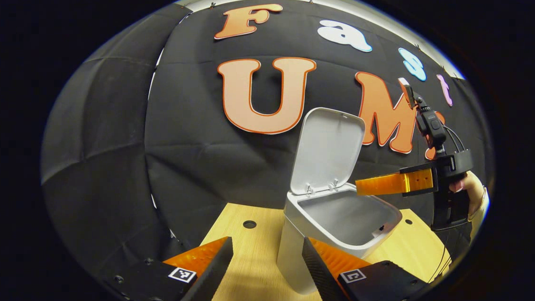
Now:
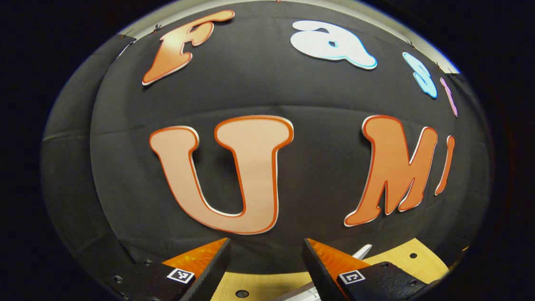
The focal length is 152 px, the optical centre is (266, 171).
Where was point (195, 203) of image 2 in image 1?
[241, 105]
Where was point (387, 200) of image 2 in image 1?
[378, 131]
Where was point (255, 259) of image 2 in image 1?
[274, 167]
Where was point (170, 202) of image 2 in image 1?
[221, 107]
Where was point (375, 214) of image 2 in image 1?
[370, 139]
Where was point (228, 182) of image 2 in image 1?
[271, 93]
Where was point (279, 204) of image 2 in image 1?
[302, 110]
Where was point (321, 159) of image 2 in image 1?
[330, 87]
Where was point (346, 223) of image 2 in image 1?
hidden
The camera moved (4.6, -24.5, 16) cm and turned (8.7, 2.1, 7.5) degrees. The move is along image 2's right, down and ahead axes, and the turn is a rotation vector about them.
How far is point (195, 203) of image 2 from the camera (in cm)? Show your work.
Same point in image 1: (241, 105)
Lens distortion: too large to triangulate
Depth ≈ 32.3 cm
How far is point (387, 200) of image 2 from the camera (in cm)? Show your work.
Same point in image 1: (378, 131)
Lens distortion: too large to triangulate
Depth ≈ 32.4 cm
